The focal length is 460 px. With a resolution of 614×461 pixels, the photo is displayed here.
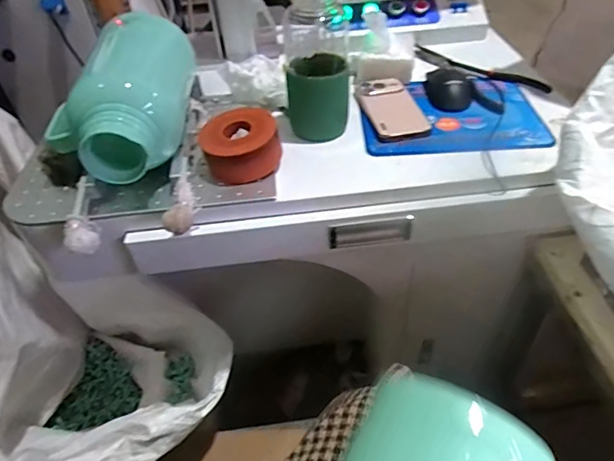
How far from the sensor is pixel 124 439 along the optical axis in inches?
28.41

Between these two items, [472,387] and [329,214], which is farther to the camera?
[472,387]

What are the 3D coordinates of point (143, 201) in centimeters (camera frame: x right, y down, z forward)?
(-20.1, -3.6, 56.7)

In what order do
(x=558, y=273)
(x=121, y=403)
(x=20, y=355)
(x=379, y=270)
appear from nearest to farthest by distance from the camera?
(x=558, y=273)
(x=379, y=270)
(x=20, y=355)
(x=121, y=403)

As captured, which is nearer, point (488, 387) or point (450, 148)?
point (450, 148)

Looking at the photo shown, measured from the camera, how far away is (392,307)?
753 millimetres

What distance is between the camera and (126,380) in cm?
104.5

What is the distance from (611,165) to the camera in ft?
1.375

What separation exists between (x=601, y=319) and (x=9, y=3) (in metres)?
1.754

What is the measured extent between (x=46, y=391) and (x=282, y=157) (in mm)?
772

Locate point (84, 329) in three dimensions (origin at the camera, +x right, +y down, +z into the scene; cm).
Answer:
(-54.7, 24.4, 113.9)

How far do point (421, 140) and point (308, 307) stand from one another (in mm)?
567

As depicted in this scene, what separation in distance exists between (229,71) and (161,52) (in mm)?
129

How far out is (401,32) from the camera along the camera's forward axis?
0.794 meters

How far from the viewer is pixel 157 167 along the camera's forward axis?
557 millimetres

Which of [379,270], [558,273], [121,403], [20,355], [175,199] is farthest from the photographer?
[121,403]

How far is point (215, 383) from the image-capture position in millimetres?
773

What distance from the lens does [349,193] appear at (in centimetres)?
57.7

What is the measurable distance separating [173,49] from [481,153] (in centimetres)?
43.7

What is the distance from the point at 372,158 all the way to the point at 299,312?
21.67 inches

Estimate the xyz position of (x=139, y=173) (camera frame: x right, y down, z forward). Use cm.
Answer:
(-19.2, -6.5, 52.8)

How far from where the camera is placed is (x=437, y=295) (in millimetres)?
742

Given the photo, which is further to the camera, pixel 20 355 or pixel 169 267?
pixel 20 355
